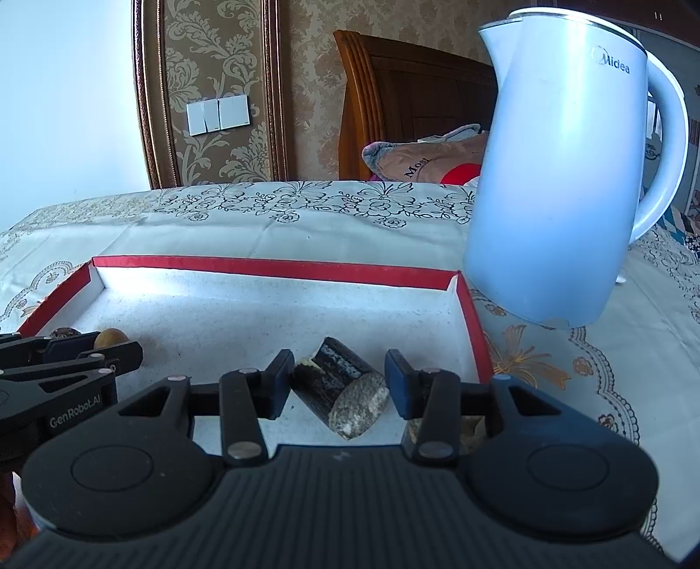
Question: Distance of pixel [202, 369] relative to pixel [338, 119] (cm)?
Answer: 106.1 cm.

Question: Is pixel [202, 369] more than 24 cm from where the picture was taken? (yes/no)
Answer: No.

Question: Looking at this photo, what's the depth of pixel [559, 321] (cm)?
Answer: 20.7 cm.

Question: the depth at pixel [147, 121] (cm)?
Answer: 64.2 cm.

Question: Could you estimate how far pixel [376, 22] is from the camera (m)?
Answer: 0.942 m.

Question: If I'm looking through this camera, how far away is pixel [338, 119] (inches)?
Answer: 41.4 in.

